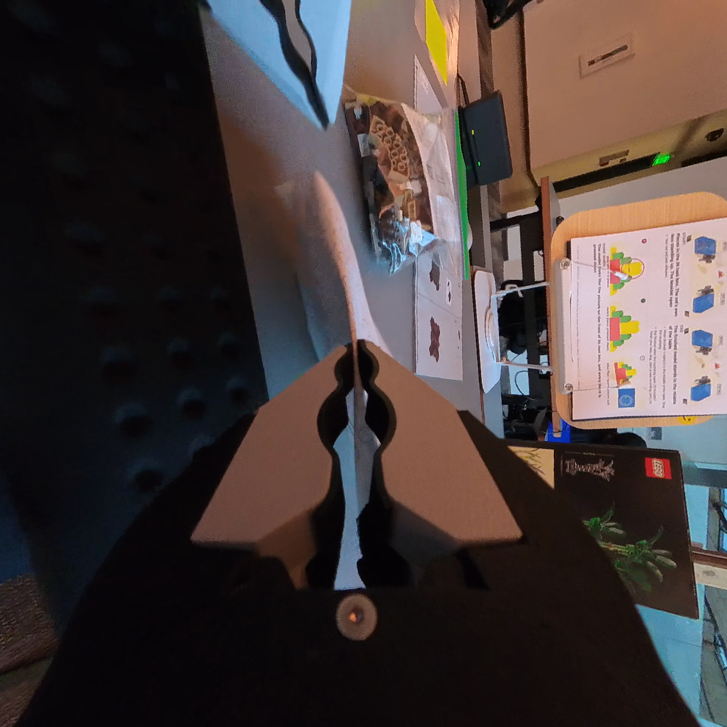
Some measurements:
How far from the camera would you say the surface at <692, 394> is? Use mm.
524
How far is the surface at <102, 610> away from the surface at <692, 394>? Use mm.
716
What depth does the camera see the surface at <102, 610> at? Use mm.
53
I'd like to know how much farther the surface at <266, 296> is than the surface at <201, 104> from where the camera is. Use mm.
51
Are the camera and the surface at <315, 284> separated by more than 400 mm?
nope
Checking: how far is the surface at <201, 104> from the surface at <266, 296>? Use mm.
93
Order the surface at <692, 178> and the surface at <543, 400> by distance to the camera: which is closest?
surface at <543, 400>
